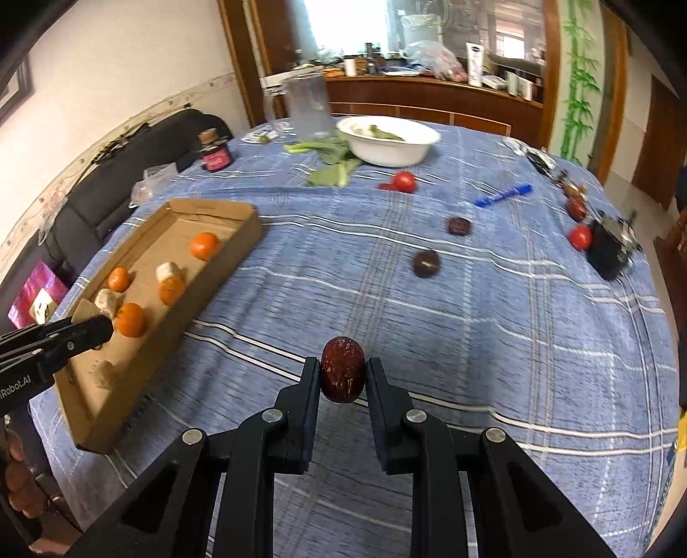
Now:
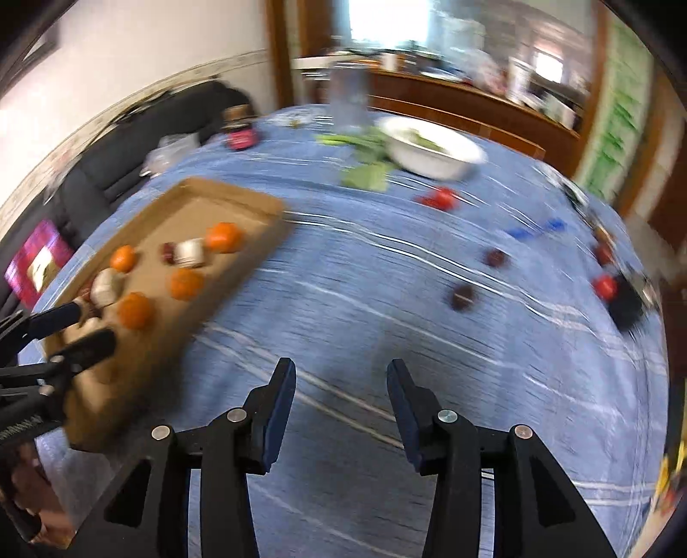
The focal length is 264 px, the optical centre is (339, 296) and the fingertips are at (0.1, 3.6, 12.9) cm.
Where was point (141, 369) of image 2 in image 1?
[138, 369]
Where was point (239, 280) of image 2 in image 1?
[219, 281]
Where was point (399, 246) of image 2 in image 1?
[361, 229]
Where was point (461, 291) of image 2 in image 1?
[425, 259]
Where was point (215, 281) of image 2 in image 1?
[197, 284]
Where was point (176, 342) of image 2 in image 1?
[167, 341]
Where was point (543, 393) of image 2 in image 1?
[524, 344]
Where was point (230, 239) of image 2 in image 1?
[208, 247]
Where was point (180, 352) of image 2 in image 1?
[172, 349]
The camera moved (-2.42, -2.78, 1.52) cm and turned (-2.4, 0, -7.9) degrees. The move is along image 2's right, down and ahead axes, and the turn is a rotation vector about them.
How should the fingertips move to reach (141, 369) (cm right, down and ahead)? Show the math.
In image 1: (138, 369)
Lens distortion: too large to triangulate
Estimated depth ~ 15.4 cm
Right of the camera ~ -15.2 cm
Down from the camera ~ 5.6 cm
From the fingertips = (right, down, depth) - fingertips = (-15.2, 5.6, 15.4) - (0.1, 3.6, 12.9) = (-15.3, 2.0, 2.5) cm
Is that point where the fingertips would close? no
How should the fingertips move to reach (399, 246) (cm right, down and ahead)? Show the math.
In image 1: (361, 229)
Lens distortion: small
With the camera's turn undone = (361, 229) rotated by (2.4, 0, 7.9) degrees = (371, 221)
Disparity in x = 371 - 399 = -28 px
Pixels from centre = 371 - 339 = 32 px
Depth = (focal length * move right - pixels from centre * move ahead) / disparity = (264 * (-2.42) - 32 * 1.52) / (-28) = (-638.88 - 48.64) / (-28) = -687.52 / (-28) = 24.6 cm
Right of the camera ~ 5.7 cm
Down from the camera ~ -4.8 cm
From the fingertips = (right, down, depth) - fingertips = (5.7, -4.8, 24.6) - (0.1, 3.6, 12.9) = (5.6, -8.4, 11.7) cm
Is that point where the fingertips would close? no
